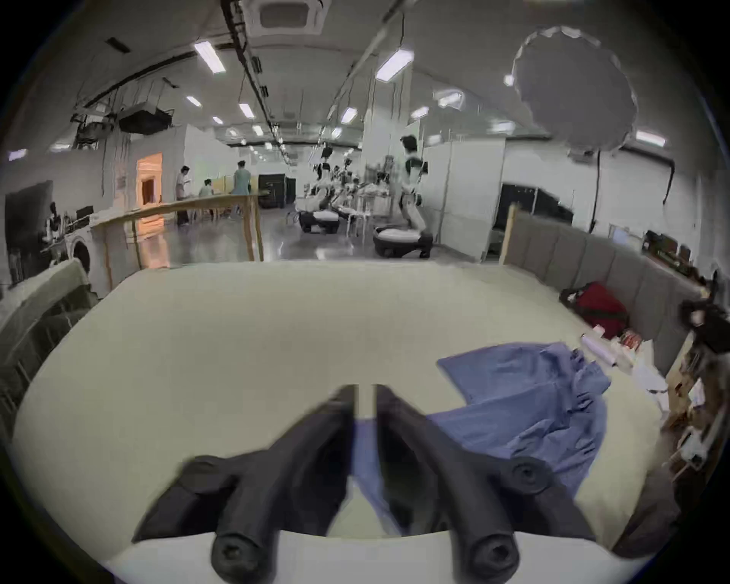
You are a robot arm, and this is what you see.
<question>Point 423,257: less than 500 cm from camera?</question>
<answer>Yes.</answer>
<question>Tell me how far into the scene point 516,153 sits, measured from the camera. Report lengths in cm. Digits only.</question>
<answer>507.2</answer>
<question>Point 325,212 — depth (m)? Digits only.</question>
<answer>3.404</answer>
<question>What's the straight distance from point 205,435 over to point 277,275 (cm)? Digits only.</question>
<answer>56.5</answer>
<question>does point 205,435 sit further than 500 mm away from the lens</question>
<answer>No.</answer>
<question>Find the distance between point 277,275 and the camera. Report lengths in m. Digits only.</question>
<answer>0.694</answer>
